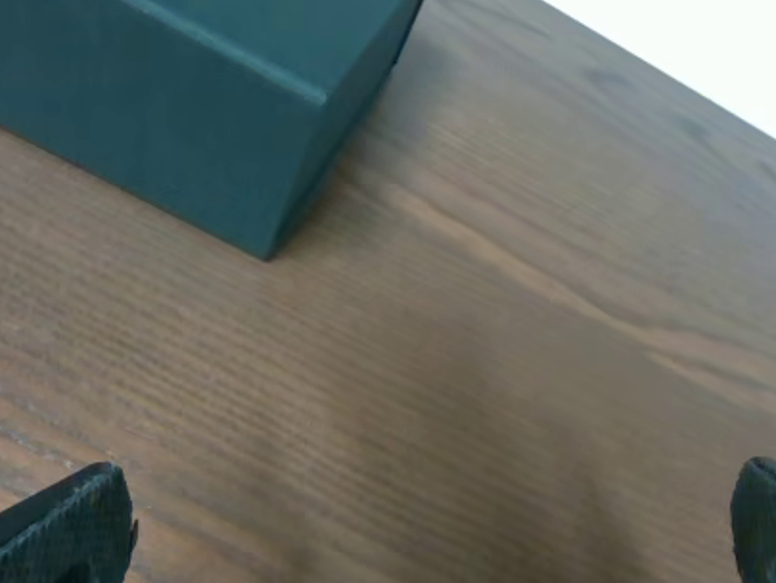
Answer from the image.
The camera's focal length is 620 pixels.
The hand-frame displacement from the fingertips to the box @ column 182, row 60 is 72 mm to the left, 54 mm up and 123 mm forward.
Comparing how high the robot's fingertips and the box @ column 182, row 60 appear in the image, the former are lower.
